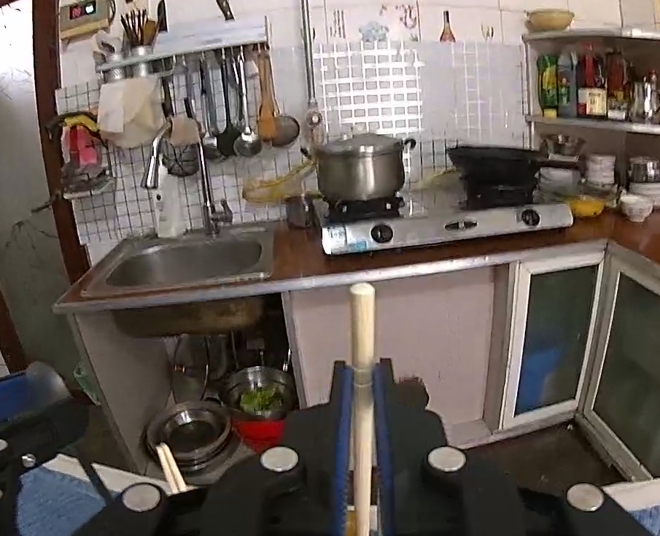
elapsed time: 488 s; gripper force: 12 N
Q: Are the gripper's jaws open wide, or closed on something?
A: They are closed on a pale, wooden-looking rod.
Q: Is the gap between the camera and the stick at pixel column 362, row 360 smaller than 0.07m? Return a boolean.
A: False
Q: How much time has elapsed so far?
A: The elapsed time is 488 s.
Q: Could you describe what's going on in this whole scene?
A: A gripper holds up a pale rod in a tiled kitchen with a brown countertop. Behind it are a metal sink, hanging utensils, and a gas stove with a lidded pot and a dark pan on it. Bottles and bowls fill the corner shelves, and more metal bowls sit in the open space under the sink.
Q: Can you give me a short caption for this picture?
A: Robot gripper in a home kitchen
